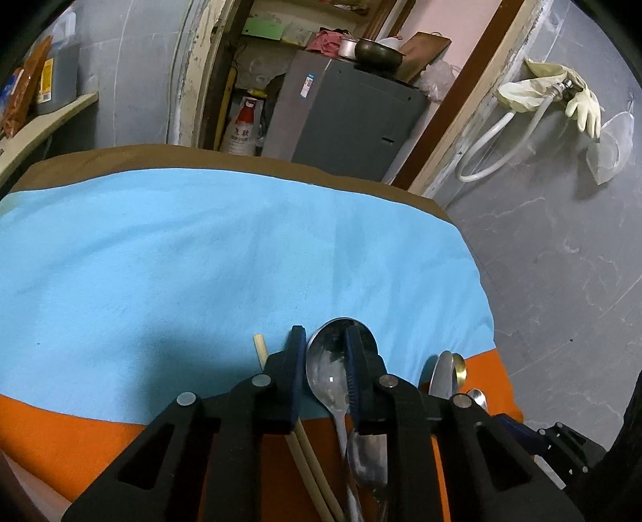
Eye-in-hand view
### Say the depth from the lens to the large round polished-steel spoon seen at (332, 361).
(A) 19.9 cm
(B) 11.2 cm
B

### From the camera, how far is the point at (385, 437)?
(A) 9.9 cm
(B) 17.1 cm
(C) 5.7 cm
A

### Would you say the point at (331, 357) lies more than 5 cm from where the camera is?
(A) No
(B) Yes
B

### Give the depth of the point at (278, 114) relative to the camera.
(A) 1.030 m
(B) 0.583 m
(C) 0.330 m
A

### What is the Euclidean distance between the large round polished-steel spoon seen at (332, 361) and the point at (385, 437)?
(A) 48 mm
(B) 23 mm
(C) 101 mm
A

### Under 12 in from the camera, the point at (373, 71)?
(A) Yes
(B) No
B

